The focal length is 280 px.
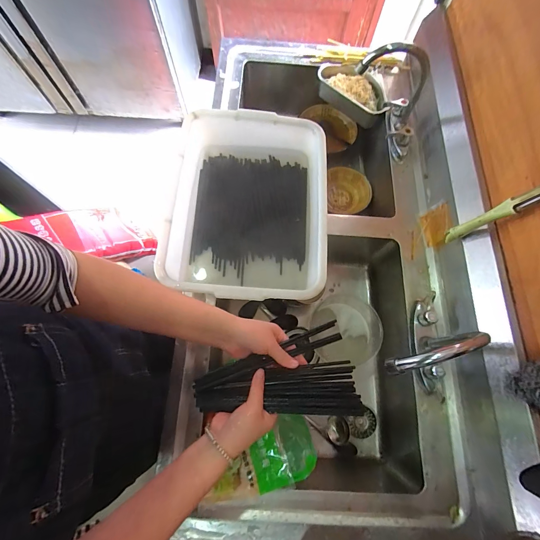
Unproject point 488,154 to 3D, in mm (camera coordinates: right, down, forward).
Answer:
(413, -218, 538)

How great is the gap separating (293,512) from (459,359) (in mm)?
401

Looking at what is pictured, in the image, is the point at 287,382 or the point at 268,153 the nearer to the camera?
the point at 287,382

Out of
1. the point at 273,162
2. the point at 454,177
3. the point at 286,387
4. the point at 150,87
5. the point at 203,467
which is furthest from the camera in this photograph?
the point at 150,87

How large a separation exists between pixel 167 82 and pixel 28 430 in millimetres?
1450

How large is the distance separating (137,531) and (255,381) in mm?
202

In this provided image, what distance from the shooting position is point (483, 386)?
51.6 centimetres

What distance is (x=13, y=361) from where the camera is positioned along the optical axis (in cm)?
20.0

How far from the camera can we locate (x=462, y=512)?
47.4 cm

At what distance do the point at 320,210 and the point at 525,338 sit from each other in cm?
40.0

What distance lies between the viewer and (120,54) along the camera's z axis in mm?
1140

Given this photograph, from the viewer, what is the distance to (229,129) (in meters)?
0.635

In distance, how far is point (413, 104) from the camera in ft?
2.157

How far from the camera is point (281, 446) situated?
49.8 cm

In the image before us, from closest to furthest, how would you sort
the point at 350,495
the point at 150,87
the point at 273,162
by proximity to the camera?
the point at 350,495 → the point at 273,162 → the point at 150,87

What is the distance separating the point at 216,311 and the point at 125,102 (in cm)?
139.5

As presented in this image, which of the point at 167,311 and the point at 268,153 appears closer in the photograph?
the point at 167,311

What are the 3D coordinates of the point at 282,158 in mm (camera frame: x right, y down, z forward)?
(29, -262, 670)

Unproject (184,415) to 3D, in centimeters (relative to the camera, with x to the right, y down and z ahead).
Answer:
(-17.5, 29.8, 58.3)

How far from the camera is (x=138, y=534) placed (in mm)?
304

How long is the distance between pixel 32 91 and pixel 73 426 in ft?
5.687

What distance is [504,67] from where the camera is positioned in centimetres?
52.3
